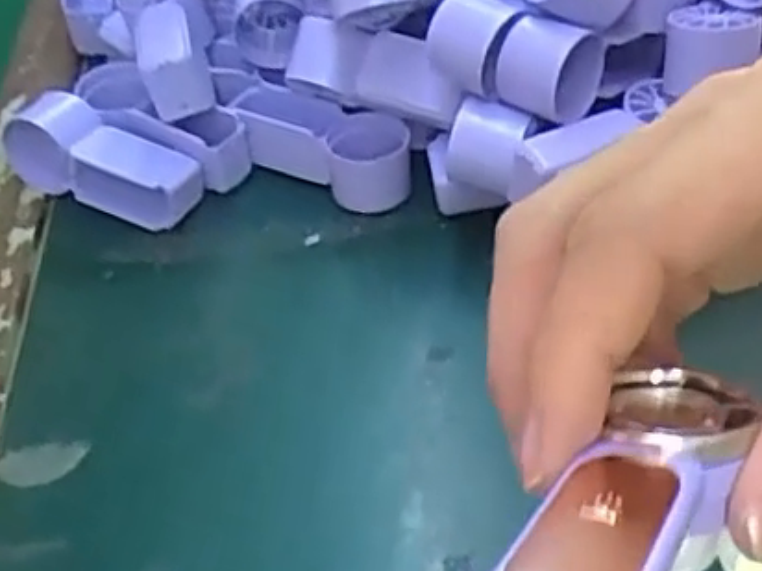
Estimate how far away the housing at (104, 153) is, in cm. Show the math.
Edge pixels: (10, 119), (188, 213)
True size ≈ 9.6 cm
Apparent size = sqrt((188 - 10)^2 + (213 - 119)^2) = 201 px
Focal length ≈ 1060 px
Distance from the camera = focal length * true size / apparent size = 1060 * 9.6 / 201 = 50.6 cm
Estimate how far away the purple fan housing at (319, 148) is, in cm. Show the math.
Edge pixels: (228, 108), (410, 157)
True size ≈ 9.1 cm
Apparent size = sqrt((410 - 228)^2 + (157 - 108)^2) = 188 px
Distance from the camera = focal length * true size / apparent size = 1060 * 9.1 / 188 = 51.3 cm
